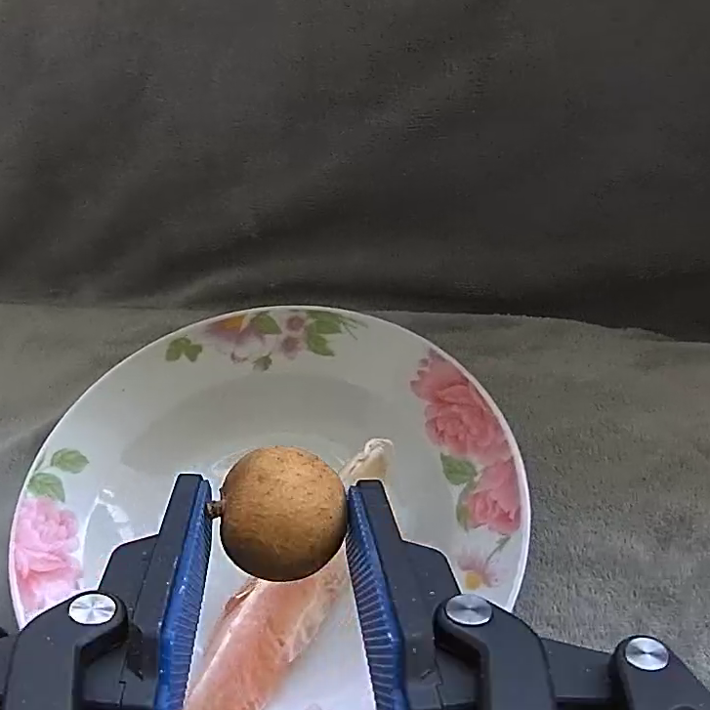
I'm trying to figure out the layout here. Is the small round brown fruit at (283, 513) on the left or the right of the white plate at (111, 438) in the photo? right
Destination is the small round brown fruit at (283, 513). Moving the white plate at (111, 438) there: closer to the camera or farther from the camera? closer
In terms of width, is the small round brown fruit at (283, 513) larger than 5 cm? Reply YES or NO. NO.
